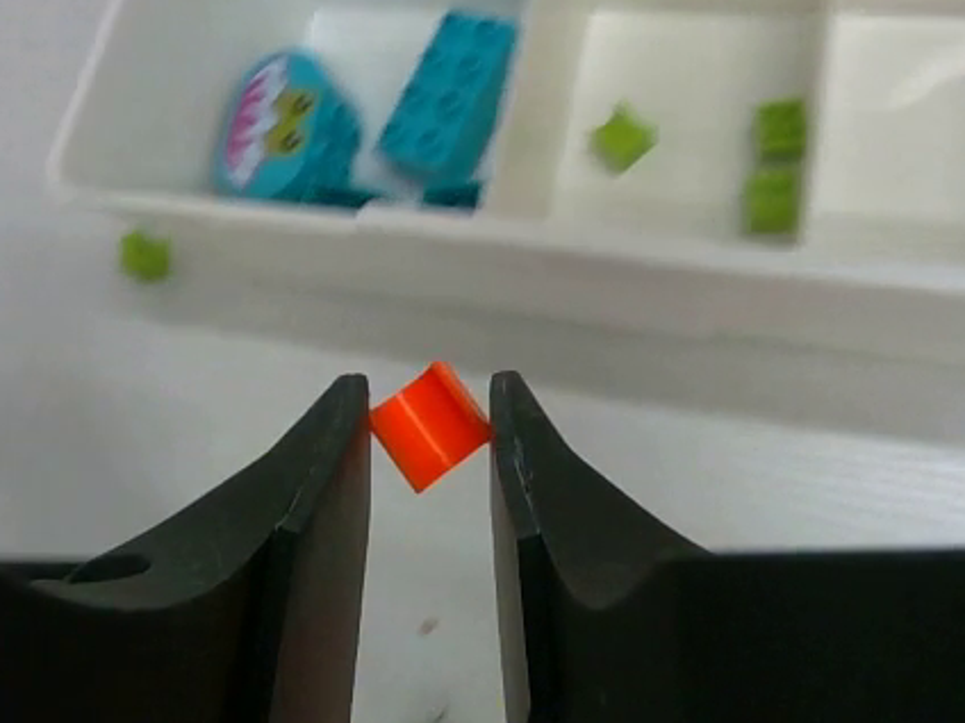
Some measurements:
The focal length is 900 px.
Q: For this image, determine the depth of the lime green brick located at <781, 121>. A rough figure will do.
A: 29 centimeters.
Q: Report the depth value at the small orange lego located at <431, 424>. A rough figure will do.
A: 14 centimeters.
